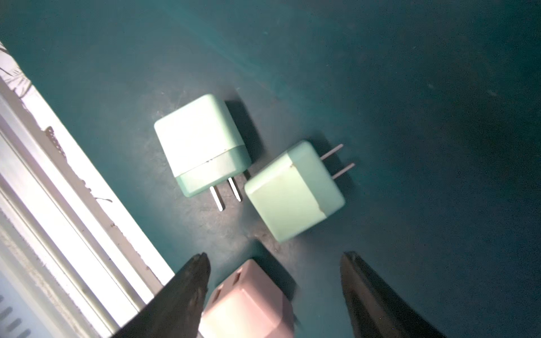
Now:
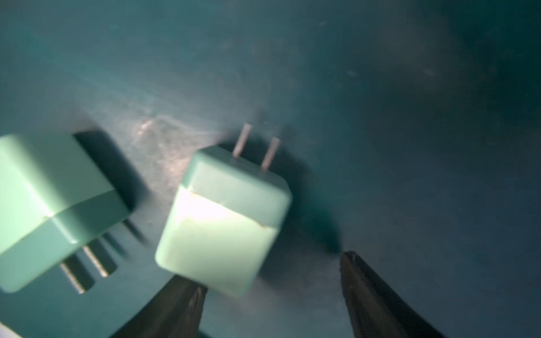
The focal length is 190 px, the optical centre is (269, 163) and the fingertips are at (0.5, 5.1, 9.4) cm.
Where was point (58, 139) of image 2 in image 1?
[222, 103]
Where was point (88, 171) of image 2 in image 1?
[237, 127]
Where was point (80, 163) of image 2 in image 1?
[234, 121]
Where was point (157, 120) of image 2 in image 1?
[280, 103]
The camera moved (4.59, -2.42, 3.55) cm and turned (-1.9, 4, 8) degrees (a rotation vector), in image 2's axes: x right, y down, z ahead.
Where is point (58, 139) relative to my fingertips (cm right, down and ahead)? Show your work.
In image 1: (222, 103)
Lens distortion: small
Without the rotation = (222, 103) rotated by (1.9, -4, -8) degrees = (198, 103)
Disparity in x = 198 − 58 = 140 px
Pixels from centre = 198 − 269 = -71 px
Depth = (focal length × move right − pixels from centre × move ahead) ÷ disparity = (190 × 4.59 − (-71) × 3.55) ÷ 140 = (872.1 − (-252.05)) ÷ 140 = 1124.15 ÷ 140 = 8.0 cm
Right of the camera = (x − centre x) × depth ÷ focal length = (58 − 269) × 8.0 ÷ 190 = -8.9 cm
Down from the camera = (y − centre y) × depth ÷ focal length = (139 − 163) × 8.0 ÷ 190 = -1.0 cm
Offset = (right, down, depth) − fingertips = (-8.9, -1.0, 8.0) − (0.5, 5.1, 9.4) = (-9.4, -6.1, -1.4) cm
Between the fingers? no
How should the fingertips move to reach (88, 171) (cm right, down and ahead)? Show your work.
In image 1: (237, 127)
Lens distortion: small
Without the rotation = (237, 127) rotated by (1.9, -4, -8) degrees = (218, 126)
Disparity in x = 218 − 88 = 130 px
Pixels from centre = 218 − 269 = -51 px
Depth = (focal length × move right − pixels from centre × move ahead) ÷ disparity = (190 × 4.59 − (-51) × 3.55) ÷ 130 = (872.1 − (-181.05)) ÷ 130 = 1053.15 ÷ 130 = 8.1 cm
Right of the camera = (x − centre x) × depth ÷ focal length = (88 − 269) × 8.1 ÷ 190 = -7.7 cm
Down from the camera = (y − centre y) × depth ÷ focal length = (171 − 163) × 8.1 ÷ 190 = 0.3 cm
Offset = (right, down, depth) − fingertips = (-7.7, 0.3, 8.1) − (0.5, 5.1, 9.4) = (-8.2, -4.8, -1.3) cm
Between the fingers? no
